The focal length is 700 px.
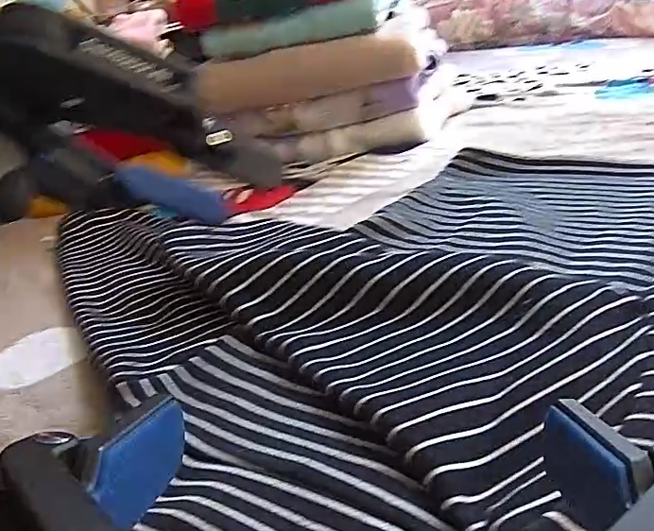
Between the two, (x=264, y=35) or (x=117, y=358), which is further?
(x=264, y=35)

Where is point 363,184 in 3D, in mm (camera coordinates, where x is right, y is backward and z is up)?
(29, -568, 65)

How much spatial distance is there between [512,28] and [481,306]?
1257mm

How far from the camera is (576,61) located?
105.6 centimetres

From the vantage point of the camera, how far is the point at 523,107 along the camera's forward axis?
776 millimetres

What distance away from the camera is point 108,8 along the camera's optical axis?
2.131m

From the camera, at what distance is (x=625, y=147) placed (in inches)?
20.46

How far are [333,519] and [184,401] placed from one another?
108mm

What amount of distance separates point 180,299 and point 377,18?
37.0 cm

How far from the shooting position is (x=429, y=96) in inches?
27.95

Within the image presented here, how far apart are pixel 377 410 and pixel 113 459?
0.521 ft

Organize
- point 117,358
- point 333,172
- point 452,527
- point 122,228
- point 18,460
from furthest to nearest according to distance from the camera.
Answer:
point 333,172 > point 122,228 > point 117,358 > point 452,527 > point 18,460

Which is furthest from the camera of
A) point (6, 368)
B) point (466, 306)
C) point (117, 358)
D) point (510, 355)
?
point (6, 368)

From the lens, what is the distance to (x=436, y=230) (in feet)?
1.366

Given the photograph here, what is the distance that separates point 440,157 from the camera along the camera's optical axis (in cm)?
61.4

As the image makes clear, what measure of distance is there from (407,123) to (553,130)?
0.474ft

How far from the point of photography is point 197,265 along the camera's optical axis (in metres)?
0.395

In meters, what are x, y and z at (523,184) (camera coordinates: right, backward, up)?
(0.138, -0.482, 0.057)

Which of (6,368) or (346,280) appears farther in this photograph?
(6,368)

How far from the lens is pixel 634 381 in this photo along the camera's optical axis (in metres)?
0.223

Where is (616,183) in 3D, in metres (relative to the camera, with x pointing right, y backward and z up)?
(0.193, -0.441, 0.054)

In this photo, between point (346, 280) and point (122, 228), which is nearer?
point (346, 280)

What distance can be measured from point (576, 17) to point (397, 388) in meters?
1.258
